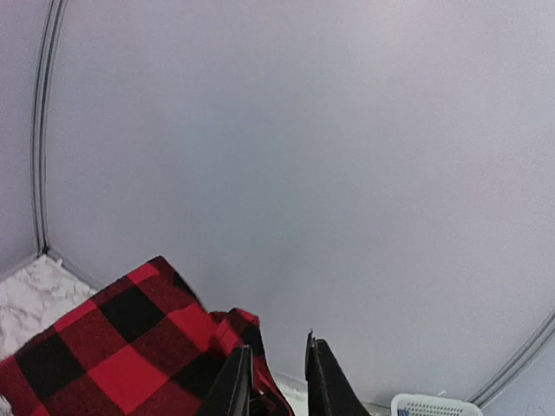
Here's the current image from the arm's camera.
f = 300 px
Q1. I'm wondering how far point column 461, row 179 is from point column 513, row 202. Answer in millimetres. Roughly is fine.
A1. The distance of point column 513, row 202 from point column 461, row 179 is about 107 mm.

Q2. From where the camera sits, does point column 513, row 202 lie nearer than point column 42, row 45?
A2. Yes

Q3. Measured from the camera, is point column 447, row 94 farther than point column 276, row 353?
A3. No

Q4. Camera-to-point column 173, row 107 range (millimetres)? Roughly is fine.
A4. The camera is separated from point column 173, row 107 by 457 mm.

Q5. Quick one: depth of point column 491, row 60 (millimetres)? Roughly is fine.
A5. Point column 491, row 60 sits 306 mm from the camera.

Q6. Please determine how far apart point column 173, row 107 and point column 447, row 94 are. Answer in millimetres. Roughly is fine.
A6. The Euclidean distance from point column 173, row 107 to point column 447, row 94 measures 420 mm.

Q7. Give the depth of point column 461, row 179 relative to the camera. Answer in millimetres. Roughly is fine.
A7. The camera is separated from point column 461, row 179 by 377 mm.

